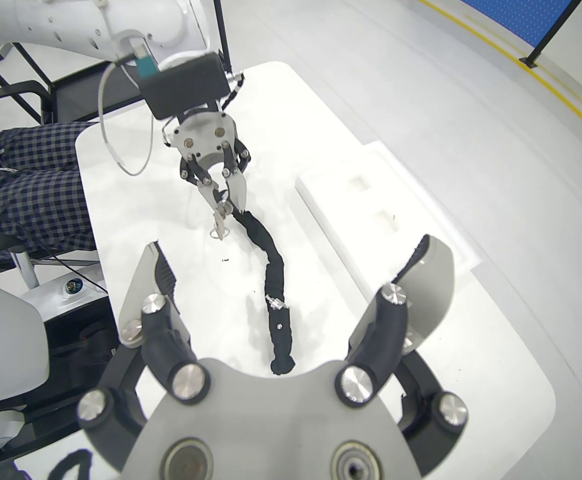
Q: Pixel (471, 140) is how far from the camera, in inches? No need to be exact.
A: About 53 inches from the camera.
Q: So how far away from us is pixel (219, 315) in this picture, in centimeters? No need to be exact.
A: I'd estimate 38 centimeters.
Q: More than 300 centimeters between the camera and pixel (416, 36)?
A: nope
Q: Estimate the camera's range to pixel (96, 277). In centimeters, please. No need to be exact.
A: It's 63 centimeters away.
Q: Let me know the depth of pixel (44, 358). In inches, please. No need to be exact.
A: Around 12 inches.
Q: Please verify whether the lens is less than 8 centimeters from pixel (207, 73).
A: nope
